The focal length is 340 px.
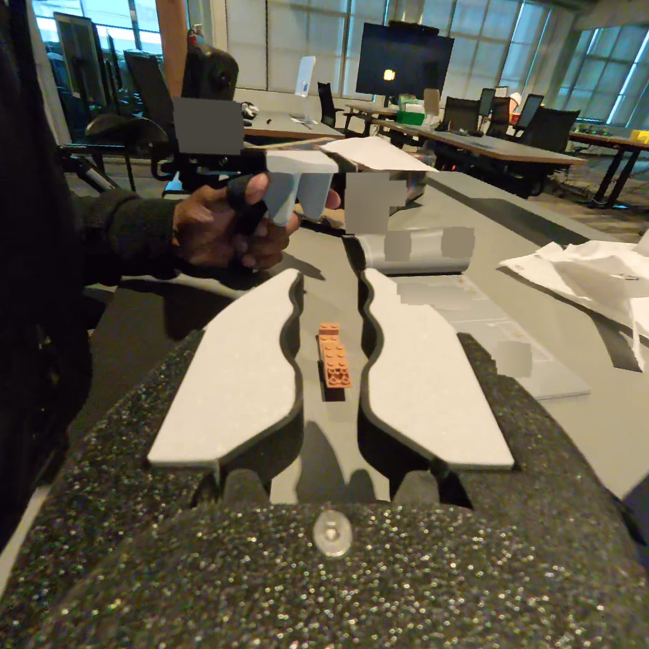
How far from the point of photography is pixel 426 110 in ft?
11.062

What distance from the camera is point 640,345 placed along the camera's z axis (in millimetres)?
318

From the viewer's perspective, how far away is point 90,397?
8.82 inches

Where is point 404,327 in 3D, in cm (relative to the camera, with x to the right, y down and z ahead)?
(2.3, 0.0, 9.7)

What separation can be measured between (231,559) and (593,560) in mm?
53

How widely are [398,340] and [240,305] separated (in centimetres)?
4.8

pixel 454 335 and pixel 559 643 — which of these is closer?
pixel 559 643

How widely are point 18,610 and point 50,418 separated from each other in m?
0.198

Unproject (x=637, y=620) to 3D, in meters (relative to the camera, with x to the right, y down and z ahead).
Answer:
(0.042, 0.039, 0.048)

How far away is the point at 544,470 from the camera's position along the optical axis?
64mm

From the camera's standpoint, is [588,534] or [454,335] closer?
[588,534]

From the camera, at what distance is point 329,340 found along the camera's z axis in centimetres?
27.4

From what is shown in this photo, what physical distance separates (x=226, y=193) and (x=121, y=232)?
4.15 inches

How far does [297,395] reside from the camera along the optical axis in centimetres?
7.7

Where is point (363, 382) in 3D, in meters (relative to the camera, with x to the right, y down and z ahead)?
(0.009, 0.013, 0.080)

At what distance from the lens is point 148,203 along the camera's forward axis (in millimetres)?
312

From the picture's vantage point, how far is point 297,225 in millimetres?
327

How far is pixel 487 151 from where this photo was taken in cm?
221.9

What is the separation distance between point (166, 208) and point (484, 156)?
8.918 ft
